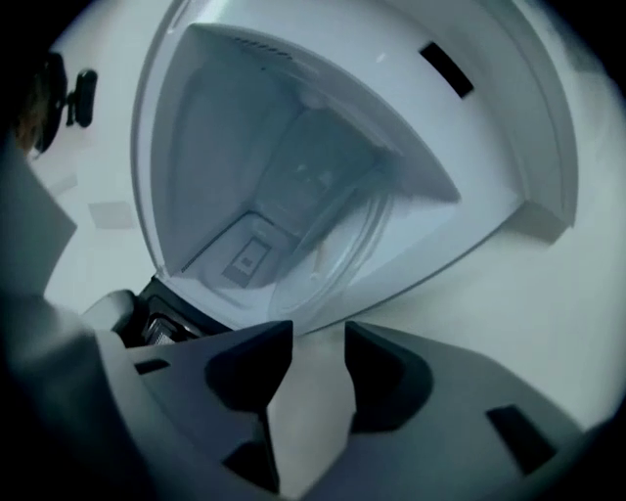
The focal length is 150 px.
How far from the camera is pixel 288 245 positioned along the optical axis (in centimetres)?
39.7

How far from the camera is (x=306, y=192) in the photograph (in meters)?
0.333

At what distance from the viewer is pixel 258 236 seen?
371 millimetres

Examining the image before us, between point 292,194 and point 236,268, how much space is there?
213 millimetres

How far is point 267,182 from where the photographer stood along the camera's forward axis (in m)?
0.315

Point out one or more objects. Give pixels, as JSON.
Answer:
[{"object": "clear glass turntable plate", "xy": [332, 255]}]

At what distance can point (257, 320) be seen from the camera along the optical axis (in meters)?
0.234

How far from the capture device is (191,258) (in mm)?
211

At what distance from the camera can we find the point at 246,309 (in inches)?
9.23

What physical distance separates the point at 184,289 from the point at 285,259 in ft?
0.721

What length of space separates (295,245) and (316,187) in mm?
162

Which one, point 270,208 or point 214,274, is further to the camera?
point 270,208

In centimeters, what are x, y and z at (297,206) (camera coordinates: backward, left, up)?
(-36.5, 4.3, 10.9)

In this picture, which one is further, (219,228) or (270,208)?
(270,208)

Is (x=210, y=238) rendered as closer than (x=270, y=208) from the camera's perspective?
Yes

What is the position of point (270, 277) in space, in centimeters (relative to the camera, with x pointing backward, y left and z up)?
(-31.0, 9.7, -6.0)

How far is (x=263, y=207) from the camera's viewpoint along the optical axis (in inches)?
14.72

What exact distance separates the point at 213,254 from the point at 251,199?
0.162 m
